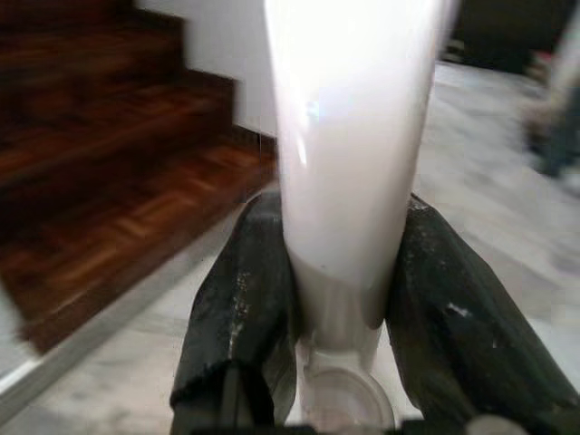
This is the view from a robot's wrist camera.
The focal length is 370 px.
From the camera's viewpoint, the farther of point (x=46, y=393) and point (x=382, y=240) is point (x=46, y=393).
From the viewpoint of this photo, point (x=54, y=281) is 77.5 centimeters away.
Point (x=394, y=275) lies at roughly 6.4 centimeters from the camera.
